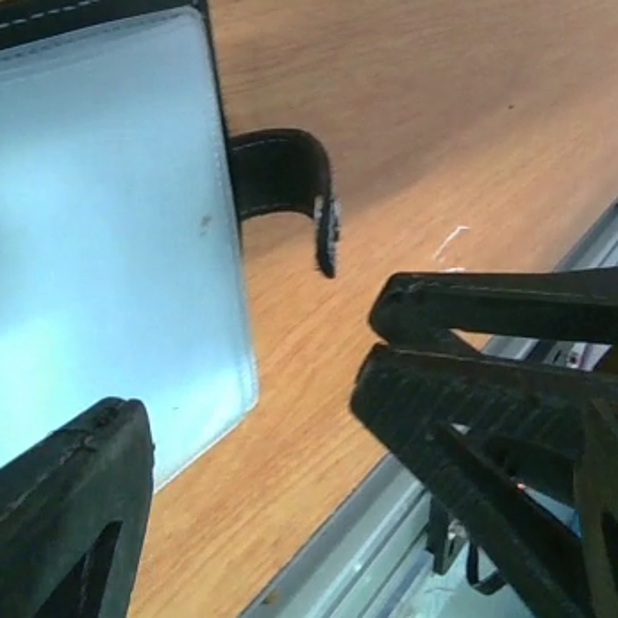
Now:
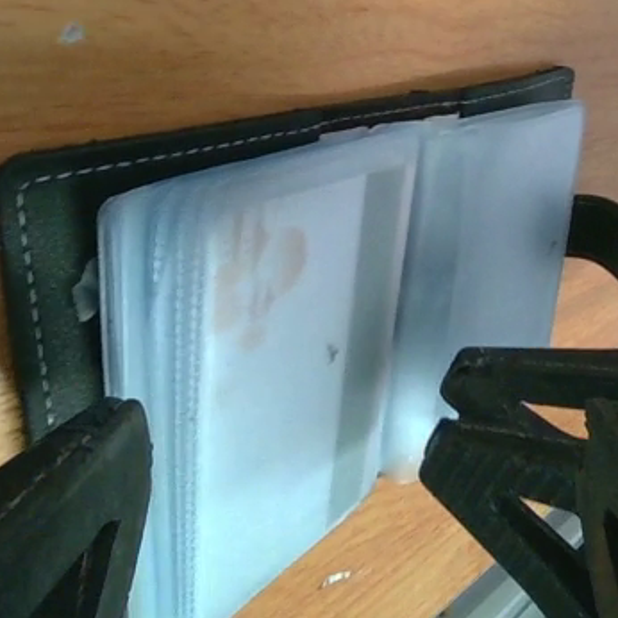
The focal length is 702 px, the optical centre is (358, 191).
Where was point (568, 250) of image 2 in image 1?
[244, 212]
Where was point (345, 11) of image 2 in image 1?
out of view
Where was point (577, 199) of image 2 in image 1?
[237, 143]
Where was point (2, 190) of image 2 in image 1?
out of view
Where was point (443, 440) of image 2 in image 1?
moved
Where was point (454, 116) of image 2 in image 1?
out of view
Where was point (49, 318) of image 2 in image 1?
out of view
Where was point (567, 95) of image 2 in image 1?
out of view
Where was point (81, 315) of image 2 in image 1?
out of view
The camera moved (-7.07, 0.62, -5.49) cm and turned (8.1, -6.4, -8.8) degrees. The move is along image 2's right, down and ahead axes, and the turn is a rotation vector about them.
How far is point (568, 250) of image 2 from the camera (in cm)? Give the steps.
Match in image 1: (244, 212)
Lens distortion: small
Corrected for the turn = (244, 212) rotated by (-8.1, 6.4, 8.8) degrees = (313, 299)
Disparity in x = 313 - 568 = -255 px
Pixels from centre = 313 - 358 = -45 px
Depth = (focal length * move right - pixels from centre * move ahead) / disparity = (702 * (-7.07) - (-45) * (-5.49)) / (-255) = (-4963.14 - 247.05) / (-255) = -5210.19 / (-255) = 20.4 cm
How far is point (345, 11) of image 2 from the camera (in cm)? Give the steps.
Match in image 1: out of view, so can't triangulate
Depth by eye ~ 13.1 cm
